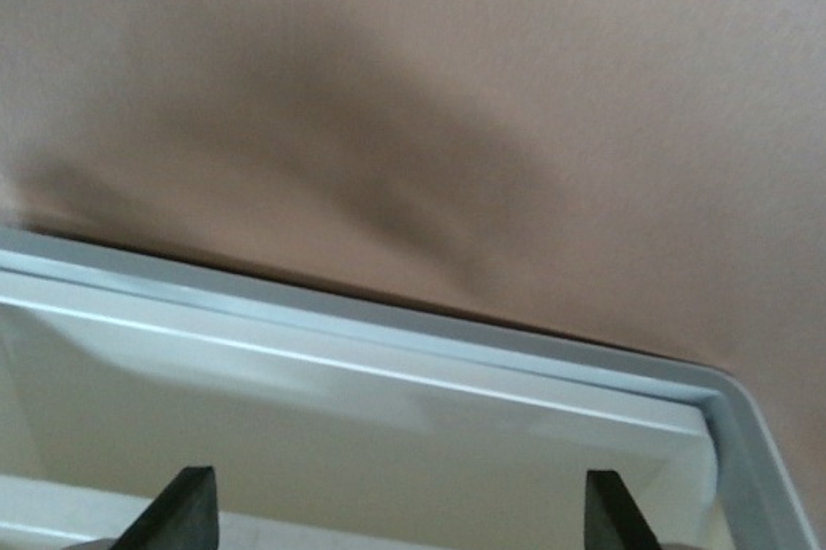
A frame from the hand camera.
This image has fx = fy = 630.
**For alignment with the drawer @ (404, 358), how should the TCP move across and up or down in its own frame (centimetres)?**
To line the gripper up with the drawer @ (404, 358) in its own frame, it should move 0.2 cm left and 2.8 cm up.

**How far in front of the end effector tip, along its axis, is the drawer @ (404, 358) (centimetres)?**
In the gripper's forward direction, the gap from the tips to the drawer @ (404, 358) measures 4.5 cm.

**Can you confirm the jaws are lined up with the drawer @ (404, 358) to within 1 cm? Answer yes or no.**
No.

